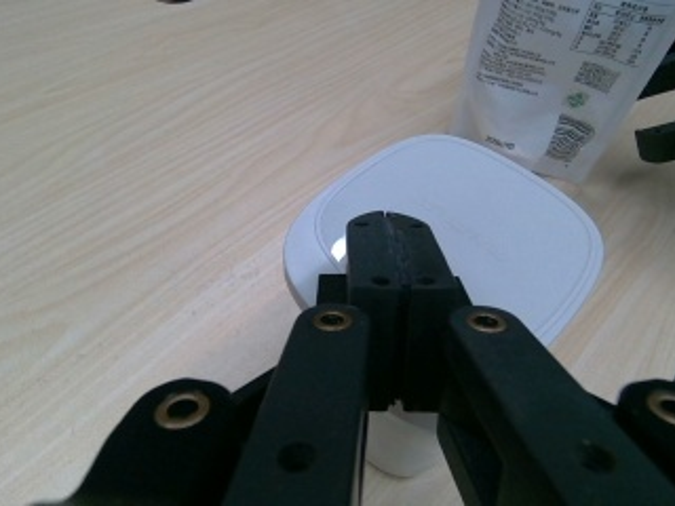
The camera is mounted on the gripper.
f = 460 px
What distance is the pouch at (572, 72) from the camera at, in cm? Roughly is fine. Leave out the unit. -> 26
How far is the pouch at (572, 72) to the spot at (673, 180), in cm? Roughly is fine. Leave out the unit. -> 14
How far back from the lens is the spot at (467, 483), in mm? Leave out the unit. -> 72
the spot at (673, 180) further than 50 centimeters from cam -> No.
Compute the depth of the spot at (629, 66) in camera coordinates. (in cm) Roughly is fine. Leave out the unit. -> 25
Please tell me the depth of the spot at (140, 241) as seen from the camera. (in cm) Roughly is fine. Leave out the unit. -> 26
